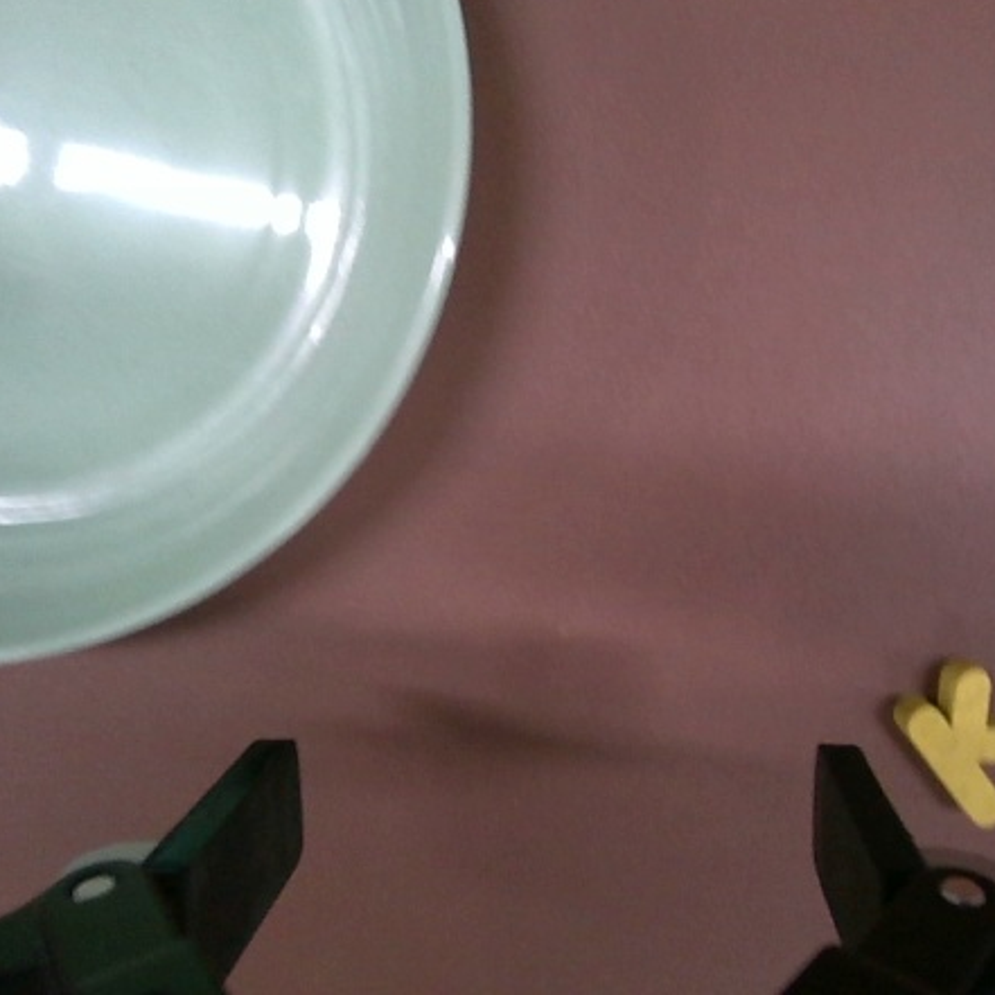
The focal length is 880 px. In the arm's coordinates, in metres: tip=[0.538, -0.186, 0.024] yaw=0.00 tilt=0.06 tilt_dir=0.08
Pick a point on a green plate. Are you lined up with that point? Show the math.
Green plate: at (177, 131)
Spot straight below the gripper: (556, 728)
Offset right in the picture ≈ -0.072 m
Offset up in the picture ≈ 0.128 m
Picture right, in the arm's axes = (cos(yaw), sin(yaw)) = (cos(0.00), sin(0.00)) = (1.000, 0.000)
Picture up, in the arm's axes = (-sin(yaw), cos(yaw)) = (0.000, 1.000)
Move = offset right · picture right + offset up · picture up = -0.072 · (1.000, 0.000) + 0.128 · (0.000, 1.000) = (-0.072, 0.128) m
Target = tip + move = (0.538, -0.186) + (-0.072, 0.128) = (0.466, -0.058) m
Distance to move = √((-0.072)² + 0.128²) = 0.147 m
Lined up (within 0.02 m)? 0.147 ≥ 0.02, so no
